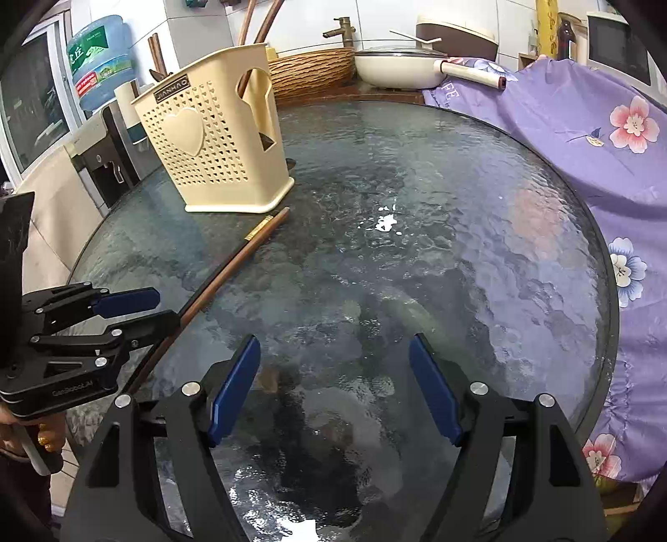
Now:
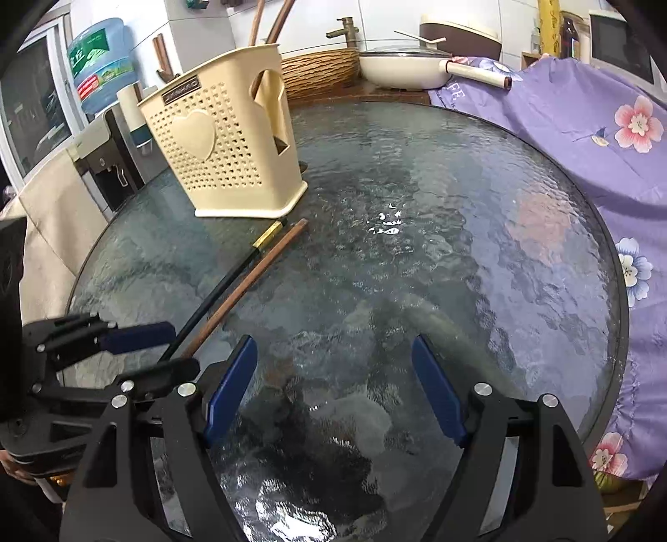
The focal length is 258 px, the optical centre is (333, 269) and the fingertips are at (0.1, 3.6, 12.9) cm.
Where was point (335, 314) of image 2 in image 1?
[313, 306]
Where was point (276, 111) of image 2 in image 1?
[263, 109]
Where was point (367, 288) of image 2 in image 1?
[345, 281]
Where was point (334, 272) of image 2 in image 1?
[313, 265]
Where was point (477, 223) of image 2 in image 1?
[462, 218]
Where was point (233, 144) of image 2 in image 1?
[220, 140]
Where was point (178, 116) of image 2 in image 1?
[169, 114]
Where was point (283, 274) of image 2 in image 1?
[264, 267]
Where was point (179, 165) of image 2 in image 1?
[170, 161]
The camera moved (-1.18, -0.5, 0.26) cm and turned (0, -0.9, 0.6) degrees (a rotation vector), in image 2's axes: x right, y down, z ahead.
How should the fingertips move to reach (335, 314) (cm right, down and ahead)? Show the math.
Same point in image 1: (313, 306)
Lens distortion: small
Corrected for the turn = (313, 306) rotated by (0, 0.9, -0.6) degrees = (317, 306)
Shift in x = 317 - 335 = -18 px
Pixels from centre = 317 - 333 = -16 px
Depth = (focal length · move right - pixels from centre · move ahead) / shift = (258 · (-1.18) - (-16) · 0.26) / (-18) = (-304.44 - (-4.16)) / (-18) = -300.28 / (-18) = 16.7 cm
Right of the camera = (x - centre x) · depth / focal length = (335 - 333) · 16.7 / 258 = 0.1 cm
Down from the camera = (y - centre y) · depth / focal length = (314 - 269) · 16.7 / 258 = 2.9 cm
Offset = (right, down, depth) - fingertips = (0.1, 2.9, 16.7) - (0.1, 3.6, 12.9) = (0.0, -0.7, 3.8) cm
Between the fingers? no
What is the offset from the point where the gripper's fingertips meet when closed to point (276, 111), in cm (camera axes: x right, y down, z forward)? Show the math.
Same point in image 1: (263, 109)
Lens distortion: too large to triangulate
Depth ≈ 19.1 cm
Right of the camera ≈ -5.0 cm
Down from the camera ≈ -13.8 cm
Offset = (right, down, depth) - fingertips = (-5.0, -13.8, 19.1) - (0.1, 3.6, 12.9) = (-5.1, -17.4, 6.2) cm
Between the fingers? no
